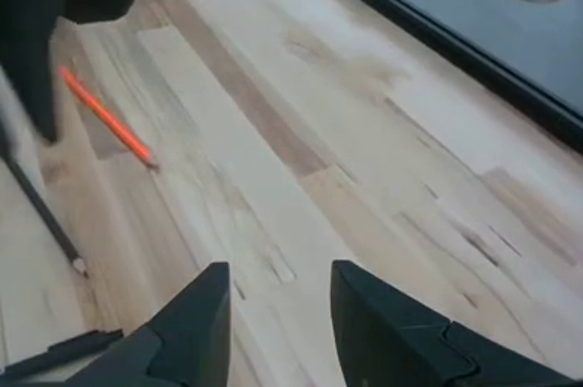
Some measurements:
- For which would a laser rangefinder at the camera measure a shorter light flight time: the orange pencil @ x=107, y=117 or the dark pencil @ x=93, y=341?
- The dark pencil.
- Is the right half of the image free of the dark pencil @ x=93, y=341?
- Yes.
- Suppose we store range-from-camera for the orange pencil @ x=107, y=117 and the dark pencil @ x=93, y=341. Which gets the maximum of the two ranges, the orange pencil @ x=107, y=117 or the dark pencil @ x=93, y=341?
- The orange pencil.
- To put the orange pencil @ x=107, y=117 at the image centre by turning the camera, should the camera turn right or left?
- Left.
